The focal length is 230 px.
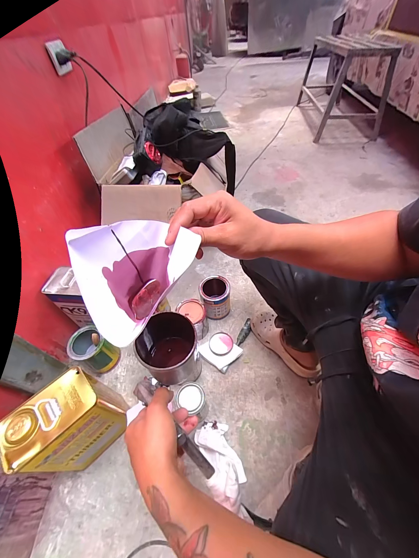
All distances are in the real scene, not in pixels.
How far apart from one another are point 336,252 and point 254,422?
530 millimetres

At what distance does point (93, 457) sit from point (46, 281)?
481 millimetres

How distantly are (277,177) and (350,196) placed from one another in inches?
16.89

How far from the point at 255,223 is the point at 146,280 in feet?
0.456

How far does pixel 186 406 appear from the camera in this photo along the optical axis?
0.526m

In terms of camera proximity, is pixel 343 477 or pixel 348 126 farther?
pixel 348 126

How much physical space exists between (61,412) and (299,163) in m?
1.769

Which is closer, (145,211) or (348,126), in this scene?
(145,211)

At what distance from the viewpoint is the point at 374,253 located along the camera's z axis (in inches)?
11.41

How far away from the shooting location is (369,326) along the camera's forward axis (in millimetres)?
305

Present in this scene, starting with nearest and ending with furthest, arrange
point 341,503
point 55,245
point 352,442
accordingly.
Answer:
1. point 341,503
2. point 352,442
3. point 55,245

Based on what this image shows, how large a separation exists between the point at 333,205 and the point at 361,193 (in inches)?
8.28

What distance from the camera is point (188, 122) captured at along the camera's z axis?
90.1cm

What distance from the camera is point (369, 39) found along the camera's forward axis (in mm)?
1742

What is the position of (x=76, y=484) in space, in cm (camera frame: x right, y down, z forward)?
(-32.3, 50.1, 54.9)

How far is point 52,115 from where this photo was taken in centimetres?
69.1

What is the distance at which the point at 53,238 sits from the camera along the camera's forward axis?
68.4cm

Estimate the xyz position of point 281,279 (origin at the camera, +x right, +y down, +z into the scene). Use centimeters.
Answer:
(14.8, 0.0, 46.4)

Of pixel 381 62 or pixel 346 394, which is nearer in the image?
pixel 346 394

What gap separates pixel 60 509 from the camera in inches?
20.50

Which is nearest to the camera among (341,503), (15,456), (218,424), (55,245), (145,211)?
(341,503)

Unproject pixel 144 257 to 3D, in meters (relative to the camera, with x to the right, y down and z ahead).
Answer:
(-0.070, -0.023, 0.241)

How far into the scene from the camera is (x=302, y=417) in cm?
61.1
